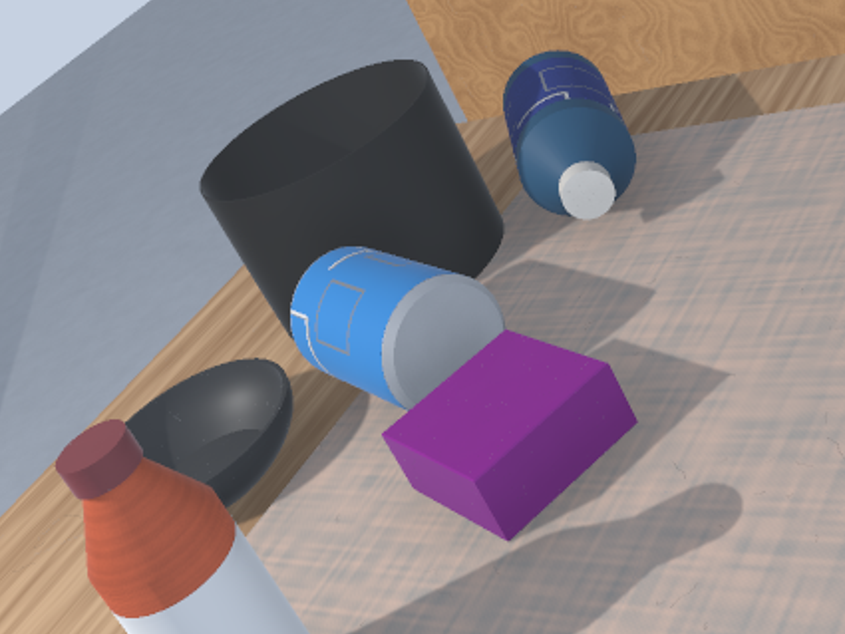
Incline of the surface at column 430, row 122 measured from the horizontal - 90 degrees
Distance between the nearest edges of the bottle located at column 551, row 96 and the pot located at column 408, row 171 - 1.0 inches
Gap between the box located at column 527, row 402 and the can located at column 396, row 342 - 0.7 inches
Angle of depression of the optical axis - 26 degrees
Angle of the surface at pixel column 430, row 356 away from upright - 0 degrees
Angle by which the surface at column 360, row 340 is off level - 55 degrees
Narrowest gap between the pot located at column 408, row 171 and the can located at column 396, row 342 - 0.2 inches
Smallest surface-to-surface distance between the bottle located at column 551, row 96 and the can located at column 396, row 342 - 3.3 inches
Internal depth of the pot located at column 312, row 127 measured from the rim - 4.1 inches
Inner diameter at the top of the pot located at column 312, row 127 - 6.1 inches
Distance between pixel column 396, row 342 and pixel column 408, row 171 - 5.8 inches
